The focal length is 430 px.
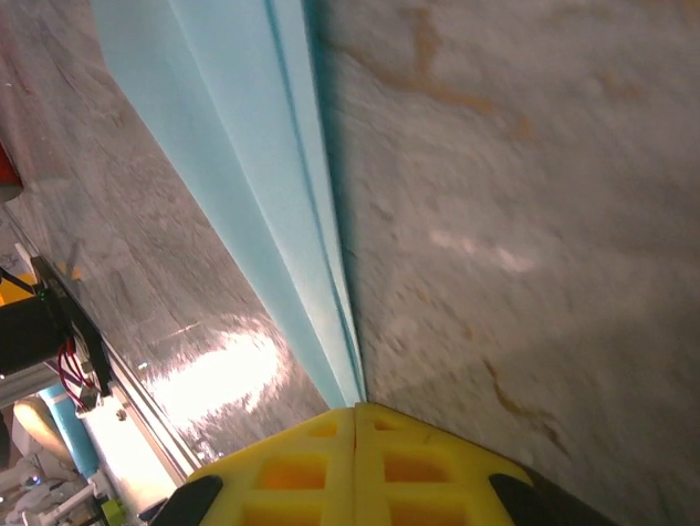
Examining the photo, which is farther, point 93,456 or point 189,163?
point 93,456

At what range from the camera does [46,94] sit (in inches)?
8.43

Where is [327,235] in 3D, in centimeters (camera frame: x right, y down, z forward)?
(-0.4, -0.5, 8.3)

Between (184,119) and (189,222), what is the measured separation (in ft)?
0.102

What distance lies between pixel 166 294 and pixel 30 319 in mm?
301

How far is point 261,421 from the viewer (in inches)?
5.60

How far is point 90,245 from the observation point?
25.5cm

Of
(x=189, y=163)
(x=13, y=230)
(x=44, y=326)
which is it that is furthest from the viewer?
(x=13, y=230)

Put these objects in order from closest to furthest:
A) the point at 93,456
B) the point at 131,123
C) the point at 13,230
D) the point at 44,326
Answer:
the point at 131,123 < the point at 44,326 < the point at 13,230 < the point at 93,456

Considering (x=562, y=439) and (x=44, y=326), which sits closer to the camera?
(x=562, y=439)

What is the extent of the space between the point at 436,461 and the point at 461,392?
0.040 feet

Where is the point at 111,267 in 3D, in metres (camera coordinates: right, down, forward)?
(-0.129, 0.002, 0.232)

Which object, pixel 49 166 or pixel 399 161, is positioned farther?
pixel 49 166

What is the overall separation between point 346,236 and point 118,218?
15.1 cm

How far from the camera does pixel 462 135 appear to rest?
0.185 ft

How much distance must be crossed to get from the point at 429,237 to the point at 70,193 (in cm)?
25.7

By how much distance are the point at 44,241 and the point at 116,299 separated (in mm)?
222

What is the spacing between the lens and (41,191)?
324mm

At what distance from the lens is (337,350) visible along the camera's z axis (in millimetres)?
93

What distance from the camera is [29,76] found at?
0.755 ft

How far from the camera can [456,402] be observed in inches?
2.87

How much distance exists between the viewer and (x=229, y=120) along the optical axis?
0.099 meters

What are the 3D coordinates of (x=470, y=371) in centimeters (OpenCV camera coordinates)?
(1.9, 1.7, 6.8)
